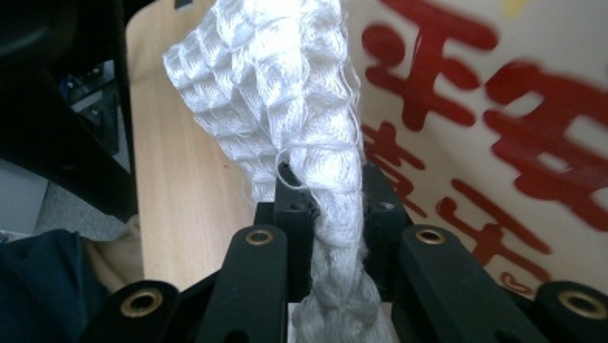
hey which is further back, the spot at pixel (314, 68) or the spot at pixel (22, 144)

the spot at pixel (22, 144)

the cloth at pixel (280, 82) or the spot at pixel (47, 0) nearer to camera

the cloth at pixel (280, 82)

Can you tell how far the spot at pixel (54, 337) is from the camera?

21.6 cm

Depth to the spot at pixel (362, 264), please.

8.2 cm

Can you estimate how far the spot at pixel (54, 337) is from the spot at pixel (362, 264)?

23.8 cm

How far away from the viewer does the spot at pixel (144, 329) sit?

5.1 cm

What's the depth to the spot at pixel (296, 119)?

8.0 cm

